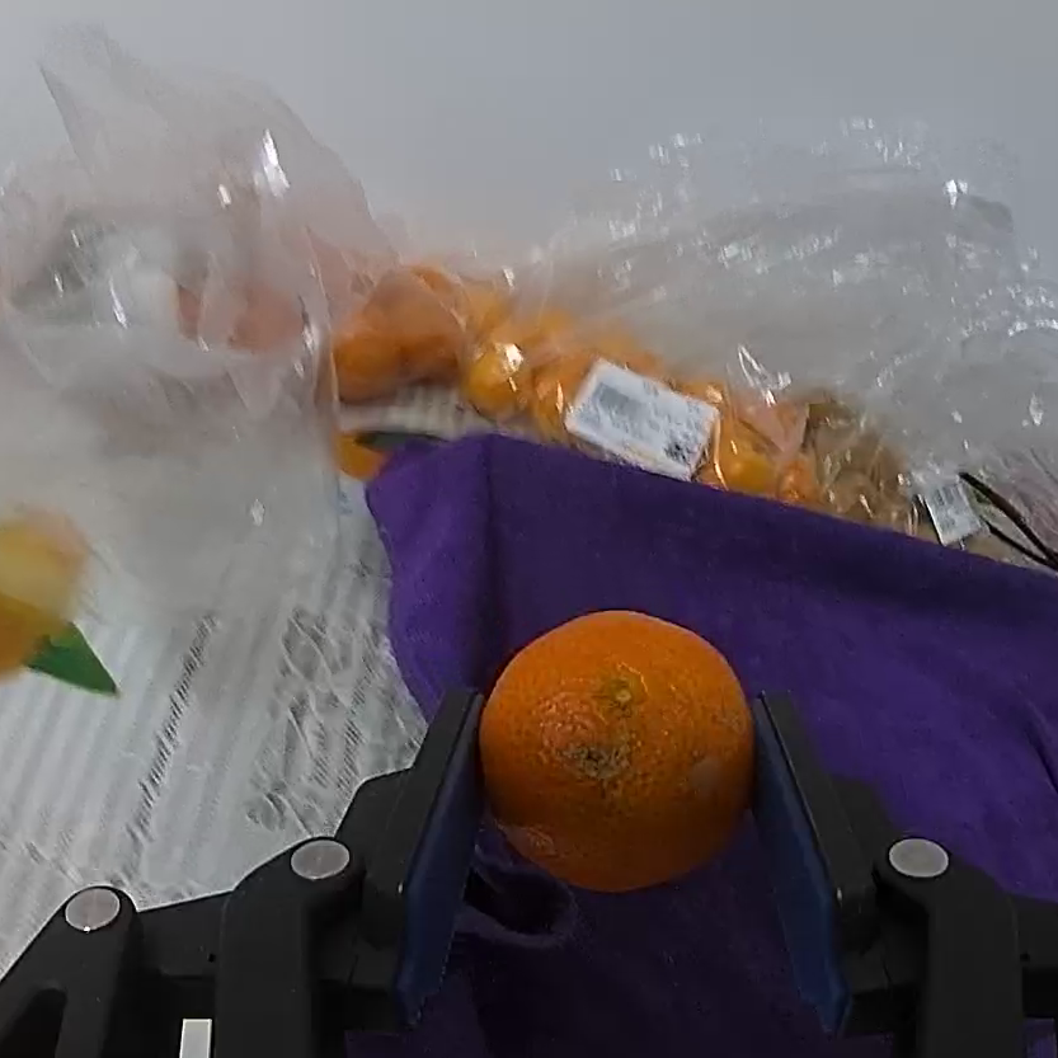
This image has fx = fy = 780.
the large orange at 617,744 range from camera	100 mm
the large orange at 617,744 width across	38 mm
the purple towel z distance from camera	138 mm
